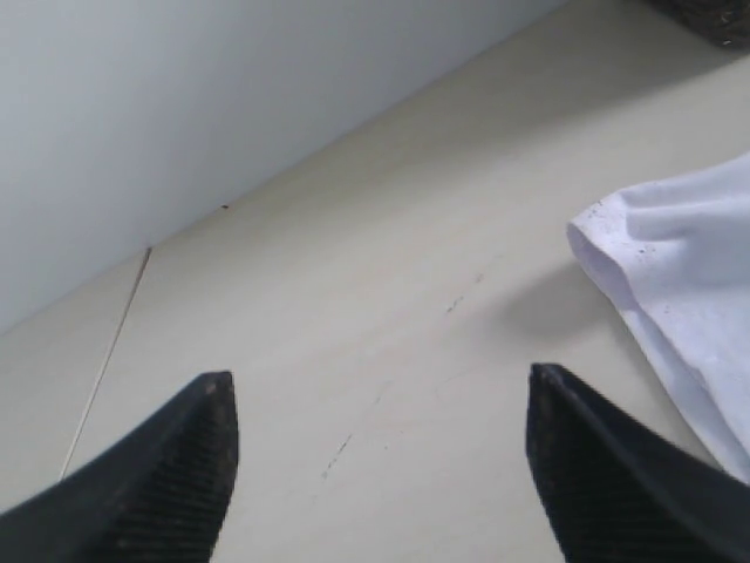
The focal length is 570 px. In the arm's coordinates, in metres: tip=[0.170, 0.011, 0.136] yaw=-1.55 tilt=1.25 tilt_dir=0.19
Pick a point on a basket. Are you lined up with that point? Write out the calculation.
Basket: pixel (720, 20)
Where the gripper would land if it went straight down: below the picture
Gap right in the picture: about 0.197 m
Gap up in the picture: about 0.353 m
Picture right, in the arm's axes = (cos(yaw), sin(yaw)) = (cos(-1.55), sin(-1.55)) = (0.021, -1.000)
Picture up, in the arm's axes = (-sin(yaw), cos(yaw)) = (1.000, 0.021)
Move = gap right * picture right + gap up * picture up = 0.197 * (0.021, -1.000) + 0.353 * (1.000, 0.021) = (0.357, -0.190) m
Target = tip + move = (0.170, 0.011) + (0.357, -0.190) = (0.527, -0.179) m
Distance to move = sqrt(0.357^2 + (-0.190)^2) = 0.404 m
Lined up (within 0.02 m)? 0.404 >= 0.02, so no
